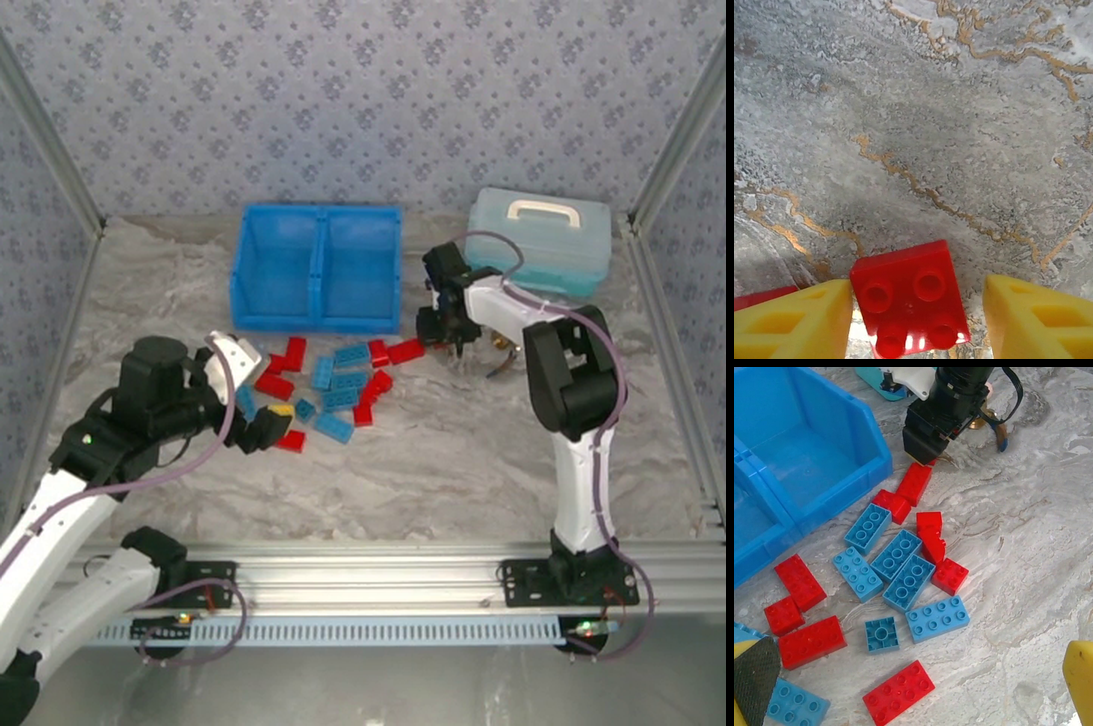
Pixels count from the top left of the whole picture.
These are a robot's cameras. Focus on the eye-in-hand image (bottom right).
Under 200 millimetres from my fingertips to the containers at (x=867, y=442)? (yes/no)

no

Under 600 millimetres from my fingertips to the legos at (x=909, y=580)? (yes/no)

yes

